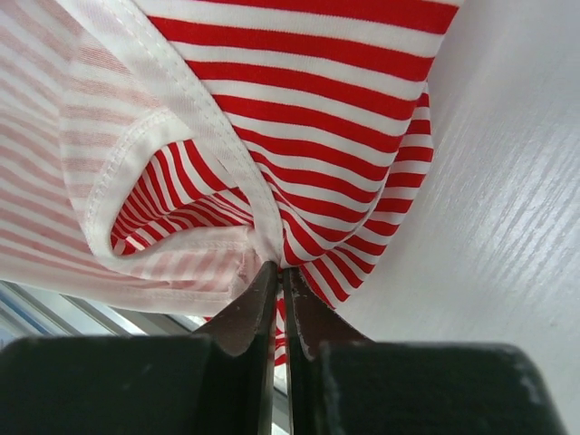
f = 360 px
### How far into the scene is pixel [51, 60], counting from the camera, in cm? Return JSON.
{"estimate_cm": 12.7}

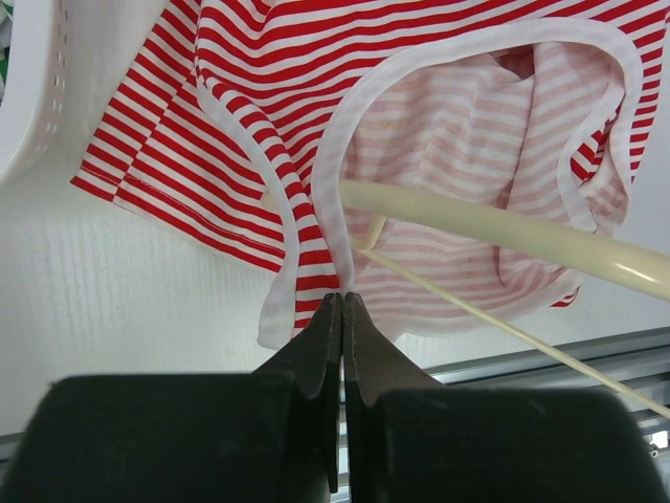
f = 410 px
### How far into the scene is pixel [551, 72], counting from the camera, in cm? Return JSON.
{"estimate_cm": 20.5}

